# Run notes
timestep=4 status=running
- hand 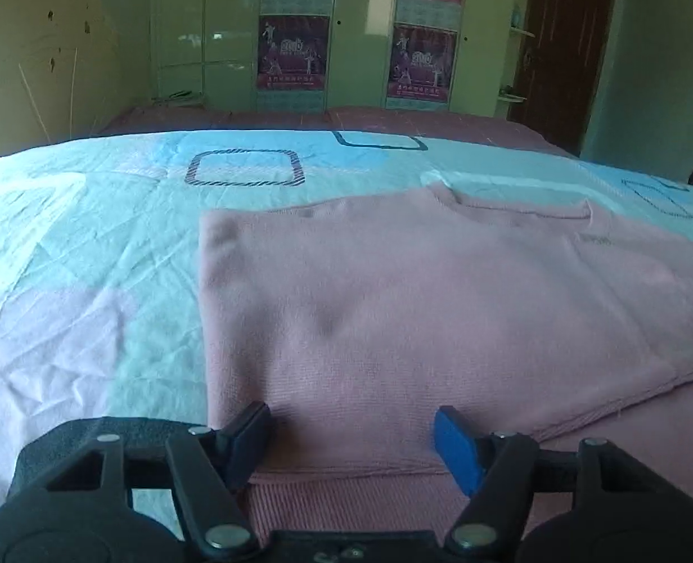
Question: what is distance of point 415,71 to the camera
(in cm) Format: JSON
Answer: {"value_cm": 225.2}

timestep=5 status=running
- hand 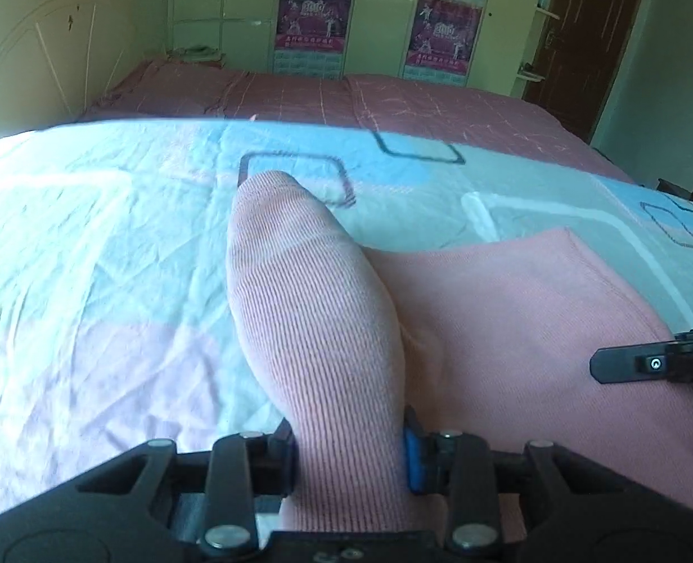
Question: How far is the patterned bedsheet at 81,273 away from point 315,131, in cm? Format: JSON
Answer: {"value_cm": 33.2}

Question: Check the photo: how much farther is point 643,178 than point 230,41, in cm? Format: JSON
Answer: {"value_cm": 62.9}

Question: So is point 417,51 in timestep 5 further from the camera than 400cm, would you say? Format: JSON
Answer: {"value": false}

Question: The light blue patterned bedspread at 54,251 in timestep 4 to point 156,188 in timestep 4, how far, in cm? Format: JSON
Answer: {"value_cm": 11.1}

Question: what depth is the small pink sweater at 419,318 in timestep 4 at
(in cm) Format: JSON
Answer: {"value_cm": 20.3}

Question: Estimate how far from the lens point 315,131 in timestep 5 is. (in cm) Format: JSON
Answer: {"value_cm": 49.2}

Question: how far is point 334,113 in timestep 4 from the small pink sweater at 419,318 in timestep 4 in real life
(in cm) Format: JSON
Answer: {"value_cm": 166.8}

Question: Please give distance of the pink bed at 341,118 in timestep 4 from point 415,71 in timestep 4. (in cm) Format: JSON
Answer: {"value_cm": 99.1}

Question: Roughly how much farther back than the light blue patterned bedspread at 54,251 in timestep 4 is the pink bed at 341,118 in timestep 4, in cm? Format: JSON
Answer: {"value_cm": 136.0}

